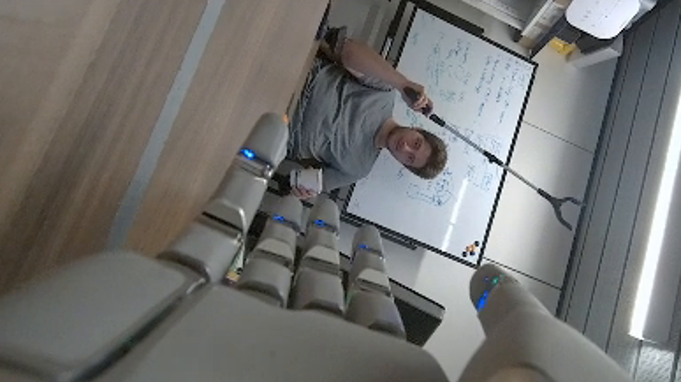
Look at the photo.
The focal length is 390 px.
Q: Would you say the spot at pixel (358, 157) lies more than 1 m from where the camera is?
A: yes
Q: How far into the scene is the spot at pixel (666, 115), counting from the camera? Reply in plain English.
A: The distance between the lens and the spot at pixel (666, 115) is 1.85 m.
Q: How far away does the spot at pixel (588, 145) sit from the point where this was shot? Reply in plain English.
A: The camera is separated from the spot at pixel (588, 145) by 2.32 m.
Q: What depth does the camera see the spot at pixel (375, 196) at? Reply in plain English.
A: The distance from the camera to the spot at pixel (375, 196) is 2.02 m.
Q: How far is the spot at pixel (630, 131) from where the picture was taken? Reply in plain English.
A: From the viewpoint of this photo, the spot at pixel (630, 131) is 2.07 m away.
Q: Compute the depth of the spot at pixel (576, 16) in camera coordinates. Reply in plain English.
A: The distance between the lens and the spot at pixel (576, 16) is 1.85 m.
